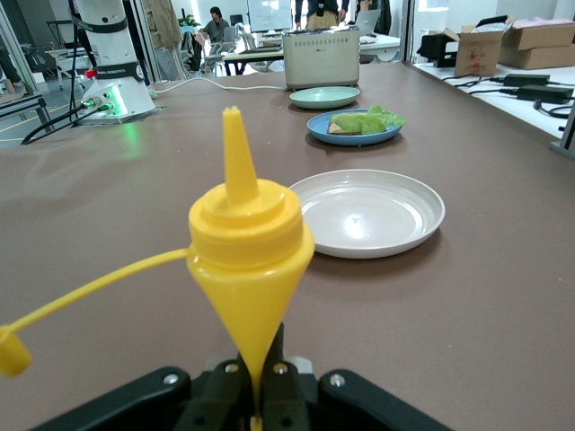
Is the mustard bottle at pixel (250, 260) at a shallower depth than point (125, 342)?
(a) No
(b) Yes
(b) Yes
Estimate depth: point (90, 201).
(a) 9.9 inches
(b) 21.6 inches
(b) 21.6 inches
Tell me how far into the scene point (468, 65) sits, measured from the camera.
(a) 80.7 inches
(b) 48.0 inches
(b) 48.0 inches
